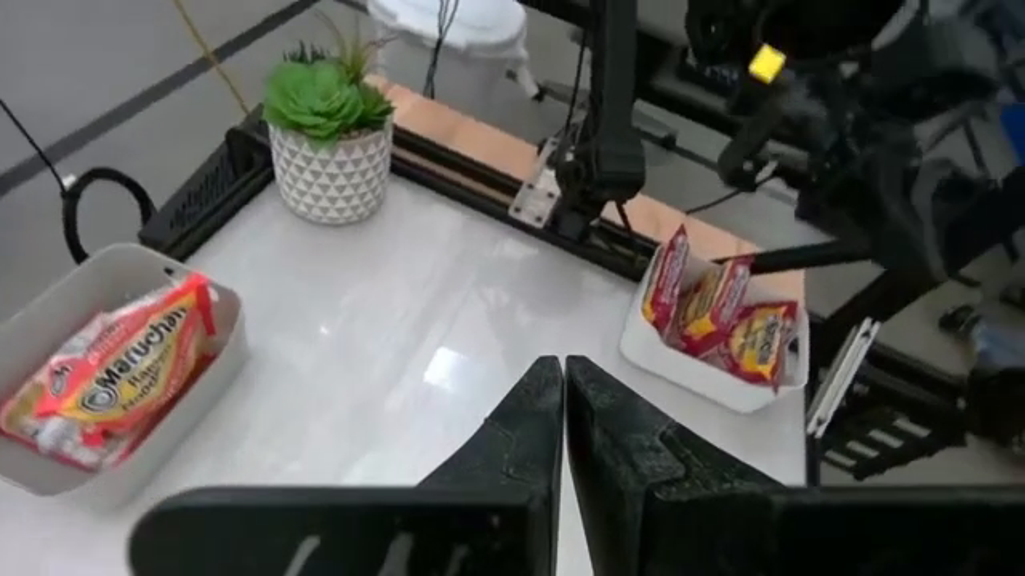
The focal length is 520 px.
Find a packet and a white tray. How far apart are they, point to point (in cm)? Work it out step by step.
Packet: at (699, 325), depth ≈ 55.3 cm
White tray: at (125, 271), depth ≈ 46.8 cm
Difference in the image plane ≈ 55.5 cm
Depth difference = 55.3 − 46.8 = 8.5 cm
Distance = √(difference in the image plane² + depth difference²) = √(55.5² + 8.5²) = 56.1 cm
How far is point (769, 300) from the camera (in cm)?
62.7
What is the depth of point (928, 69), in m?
0.277
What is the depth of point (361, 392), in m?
0.520
